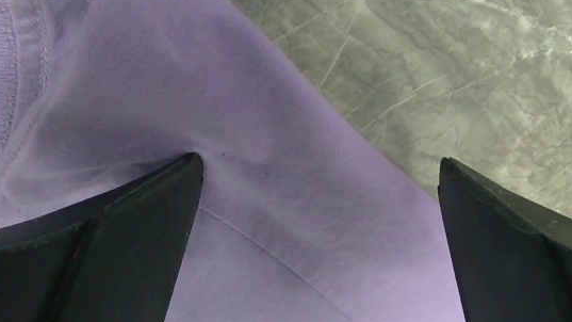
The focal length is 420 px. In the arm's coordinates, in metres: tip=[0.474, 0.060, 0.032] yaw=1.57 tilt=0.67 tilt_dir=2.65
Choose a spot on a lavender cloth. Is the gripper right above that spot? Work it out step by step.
Lavender cloth: pixel (130, 67)
Spot straight below the gripper: (304, 148)
Offset right in the picture ≈ -0.058 m
Offset up in the picture ≈ 0.036 m
Picture right, in the arm's axes = (cos(yaw), sin(yaw)) = (cos(1.57), sin(1.57)) = (0.001, 1.000)
Picture up, in the arm's axes = (-sin(yaw), cos(yaw)) = (-1.000, 0.001)
Move = offset right · picture right + offset up · picture up = -0.058 · (0.001, 1.000) + 0.036 · (-1.000, 0.001) = (-0.036, -0.058) m
New position = tip + move = (0.474, 0.060) + (-0.036, -0.058) = (0.438, 0.002) m
Length of the move = √((-0.036)² + (-0.058)²) = 0.068 m
Lined up (within 0.02 m)? 0.068 ≥ 0.02, so no
